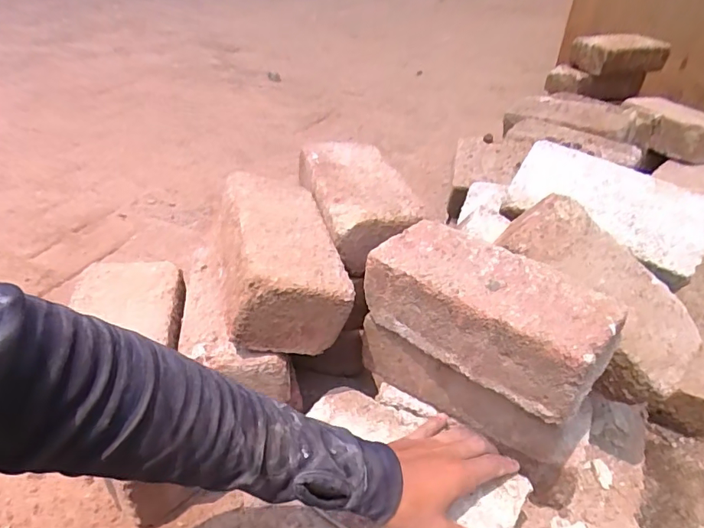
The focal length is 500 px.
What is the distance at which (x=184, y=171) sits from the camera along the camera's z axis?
3.798 ft

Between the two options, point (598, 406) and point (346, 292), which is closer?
point (346, 292)

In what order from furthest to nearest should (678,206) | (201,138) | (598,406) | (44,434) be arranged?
1. (201,138)
2. (598,406)
3. (678,206)
4. (44,434)

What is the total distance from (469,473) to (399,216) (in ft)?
0.834

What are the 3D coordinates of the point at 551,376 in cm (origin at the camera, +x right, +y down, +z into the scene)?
(15.1, 8.5, 37.8)

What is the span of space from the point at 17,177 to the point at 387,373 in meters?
1.019

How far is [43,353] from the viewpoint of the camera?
0.231m

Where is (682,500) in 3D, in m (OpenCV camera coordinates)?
(0.410, 0.295, 0.620)

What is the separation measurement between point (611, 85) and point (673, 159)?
228 mm

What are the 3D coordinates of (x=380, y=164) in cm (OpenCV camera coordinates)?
(3.5, -12.2, 62.0)

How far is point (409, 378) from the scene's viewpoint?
0.511 m

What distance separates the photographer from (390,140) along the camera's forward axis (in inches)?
54.61

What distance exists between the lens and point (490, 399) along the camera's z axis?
17.96 inches

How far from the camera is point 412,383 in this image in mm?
515

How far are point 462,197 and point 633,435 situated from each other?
1.221ft

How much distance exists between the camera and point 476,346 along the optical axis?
0.417 metres

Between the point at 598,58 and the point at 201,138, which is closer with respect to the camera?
the point at 598,58

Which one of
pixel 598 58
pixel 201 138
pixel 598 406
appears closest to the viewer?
pixel 598 406

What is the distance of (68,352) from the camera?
0.787 ft

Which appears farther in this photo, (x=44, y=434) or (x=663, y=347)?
(x=663, y=347)

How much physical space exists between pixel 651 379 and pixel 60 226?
38.22 inches

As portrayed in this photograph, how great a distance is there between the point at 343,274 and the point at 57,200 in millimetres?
851

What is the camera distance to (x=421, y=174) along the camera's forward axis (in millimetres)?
1205
